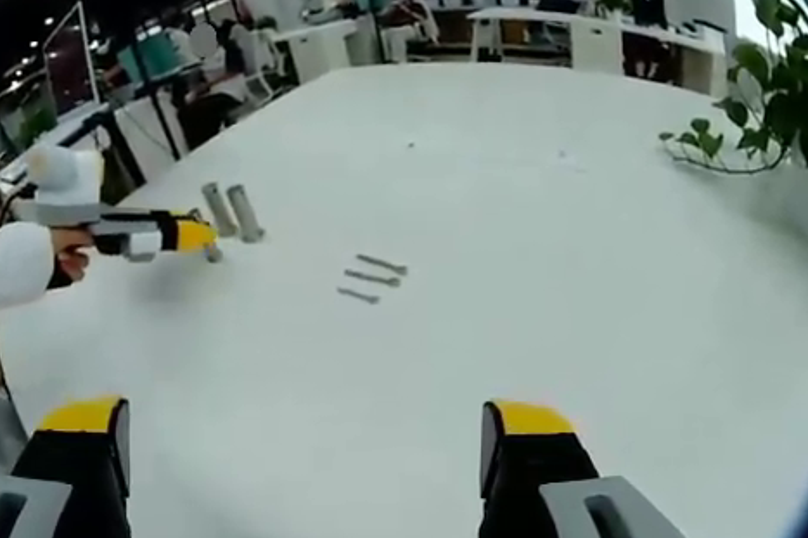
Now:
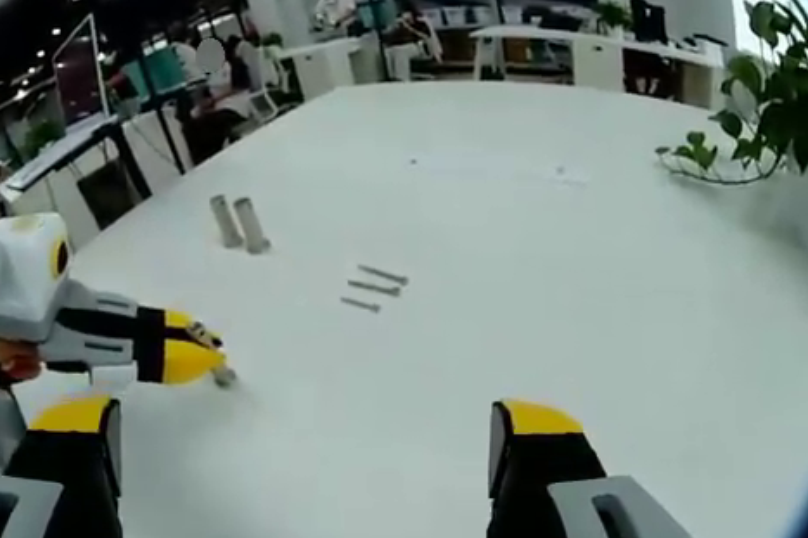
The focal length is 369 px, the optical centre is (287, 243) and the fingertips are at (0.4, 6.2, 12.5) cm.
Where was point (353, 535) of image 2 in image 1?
[348, 536]
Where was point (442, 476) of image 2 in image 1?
[435, 475]
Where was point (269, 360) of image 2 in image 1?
[264, 355]
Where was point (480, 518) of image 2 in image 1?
[471, 518]
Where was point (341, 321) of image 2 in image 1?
[338, 313]
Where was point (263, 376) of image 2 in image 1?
[259, 371]
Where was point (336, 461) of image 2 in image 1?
[332, 460]
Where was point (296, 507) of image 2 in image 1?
[293, 507]
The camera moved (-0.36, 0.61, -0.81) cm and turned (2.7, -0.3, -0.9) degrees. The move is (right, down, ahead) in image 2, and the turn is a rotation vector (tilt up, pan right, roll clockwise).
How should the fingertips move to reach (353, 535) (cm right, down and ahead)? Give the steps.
In image 1: (348, 536)
Lens distortion: large, but it has little effect on this depth
Without the rotation = (348, 536) rotated by (-2.7, 0.3, 0.9) degrees = (348, 567)
Parallax in y = 567 - 535 = 32 px
Pixels from centre = 567 - 243 = 324 px
Depth = (focal length * move down - pixels from centre * move ahead) / parallax = (369 * 0.61 - 324 * (-0.81)) / 32 = (225.09 - (-262.44)) / 32 = 487.53 / 32 = 15.2 cm
Right of the camera: about 3.6 cm
Down from the camera: about 15.9 cm
From the fingertips = (right, down, depth) - fingertips = (3.6, 15.9, 15.2) - (0.4, 6.2, 12.5) = (3.2, 9.7, 2.7) cm
Between the fingers? no
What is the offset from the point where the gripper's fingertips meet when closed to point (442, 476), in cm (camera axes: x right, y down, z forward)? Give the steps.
In image 1: (435, 475)
Lens distortion: large, but it has little effect on this depth
Without the rotation = (435, 475) rotated by (-2.7, 0.3, 0.9) degrees = (438, 503)
Parallax in y = 503 - 476 = 27 px
Pixels from centre = 503 - 243 = 260 px
Depth = (focal length * move down - pixels from centre * move ahead) / parallax = (369 * 0.61 - 260 * (-0.81)) / 27 = (225.09 - (-210.6)) / 27 = 435.69 / 27 = 16.1 cm
Right of the camera: about 8.5 cm
Down from the camera: about 12.9 cm
From the fingertips = (right, down, depth) - fingertips = (8.5, 12.9, 16.1) - (0.4, 6.2, 12.5) = (8.1, 6.7, 3.6) cm
Between the fingers? no
